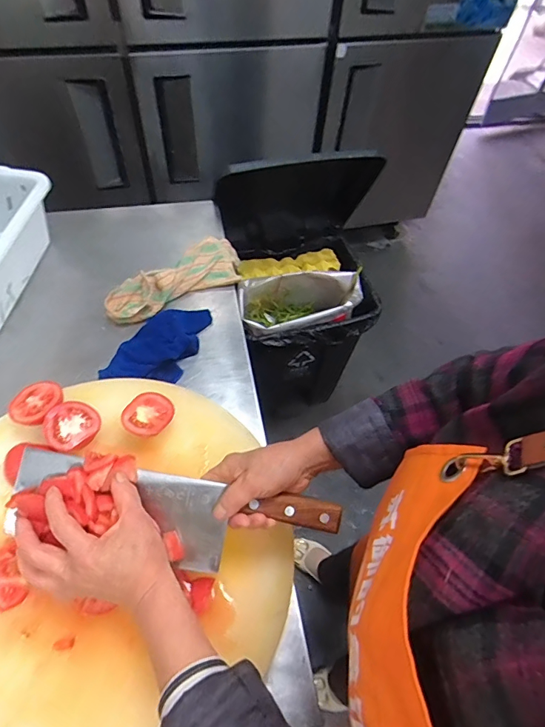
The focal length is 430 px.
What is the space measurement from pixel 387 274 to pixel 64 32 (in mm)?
1373

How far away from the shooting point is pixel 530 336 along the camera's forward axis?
1850 millimetres

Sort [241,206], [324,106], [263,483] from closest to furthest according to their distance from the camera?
[263,483]
[241,206]
[324,106]

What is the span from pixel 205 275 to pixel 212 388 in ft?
0.753

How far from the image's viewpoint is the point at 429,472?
0.321m

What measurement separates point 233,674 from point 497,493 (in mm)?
252

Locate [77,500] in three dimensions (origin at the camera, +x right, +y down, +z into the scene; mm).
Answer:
(-194, 136, 426)

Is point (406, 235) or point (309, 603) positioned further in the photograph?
point (406, 235)

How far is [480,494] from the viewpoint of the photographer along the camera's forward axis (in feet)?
0.868

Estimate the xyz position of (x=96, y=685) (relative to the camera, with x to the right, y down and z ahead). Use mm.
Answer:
(-177, 325, 431)

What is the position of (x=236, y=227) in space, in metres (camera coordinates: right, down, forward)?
(-0.100, -0.379, 1.194)

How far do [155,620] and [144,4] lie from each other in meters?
1.382

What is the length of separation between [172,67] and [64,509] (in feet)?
4.069

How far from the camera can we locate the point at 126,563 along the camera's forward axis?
0.394 metres

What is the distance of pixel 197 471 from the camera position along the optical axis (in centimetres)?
55.4

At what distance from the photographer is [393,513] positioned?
0.332 metres

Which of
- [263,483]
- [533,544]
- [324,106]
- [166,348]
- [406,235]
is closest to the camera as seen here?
[533,544]

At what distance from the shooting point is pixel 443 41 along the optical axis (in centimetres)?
123.1

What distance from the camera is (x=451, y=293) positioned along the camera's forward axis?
1957mm

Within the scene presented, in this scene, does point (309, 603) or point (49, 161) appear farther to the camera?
point (49, 161)

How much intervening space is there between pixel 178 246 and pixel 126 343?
27.4cm

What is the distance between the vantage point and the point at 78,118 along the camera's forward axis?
1.258 meters

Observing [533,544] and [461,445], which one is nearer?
[533,544]
